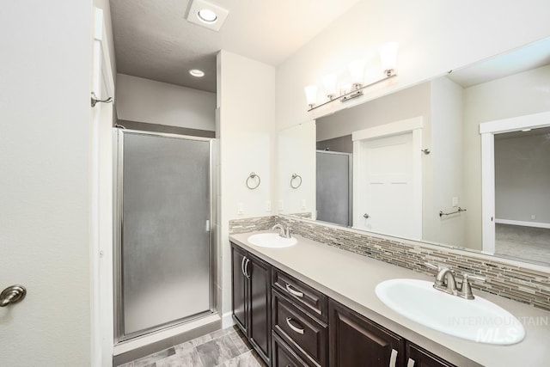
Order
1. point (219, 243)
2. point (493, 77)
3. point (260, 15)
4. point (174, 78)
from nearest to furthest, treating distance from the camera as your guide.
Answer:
1. point (493, 77)
2. point (260, 15)
3. point (219, 243)
4. point (174, 78)

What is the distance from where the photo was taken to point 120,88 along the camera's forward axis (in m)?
2.64

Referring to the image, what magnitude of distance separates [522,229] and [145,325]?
271cm

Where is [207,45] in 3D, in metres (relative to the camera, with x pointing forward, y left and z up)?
(2.11, 0.65, 1.32)

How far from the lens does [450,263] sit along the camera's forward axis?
3.79 feet

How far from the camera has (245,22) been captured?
5.91 ft

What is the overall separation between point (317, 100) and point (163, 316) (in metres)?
2.45

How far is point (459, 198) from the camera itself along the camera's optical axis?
1.20 m

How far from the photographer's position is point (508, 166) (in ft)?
3.52

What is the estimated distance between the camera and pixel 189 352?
1847mm

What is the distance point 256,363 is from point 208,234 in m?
1.16

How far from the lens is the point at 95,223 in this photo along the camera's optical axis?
1141 mm

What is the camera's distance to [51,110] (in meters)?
0.88

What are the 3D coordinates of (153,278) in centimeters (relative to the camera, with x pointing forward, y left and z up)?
(197, 109, -86)

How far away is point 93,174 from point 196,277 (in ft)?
4.91

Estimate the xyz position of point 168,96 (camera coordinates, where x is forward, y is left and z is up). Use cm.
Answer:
(293, 142, 116)

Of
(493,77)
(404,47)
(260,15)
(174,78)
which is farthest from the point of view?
(174,78)

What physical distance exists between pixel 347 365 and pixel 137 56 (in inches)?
120

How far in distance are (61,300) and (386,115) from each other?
198cm

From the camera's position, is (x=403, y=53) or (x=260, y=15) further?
(x=260, y=15)

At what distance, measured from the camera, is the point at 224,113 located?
220 cm

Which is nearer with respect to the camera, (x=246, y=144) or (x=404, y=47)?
(x=404, y=47)

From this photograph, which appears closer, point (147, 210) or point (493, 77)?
point (493, 77)
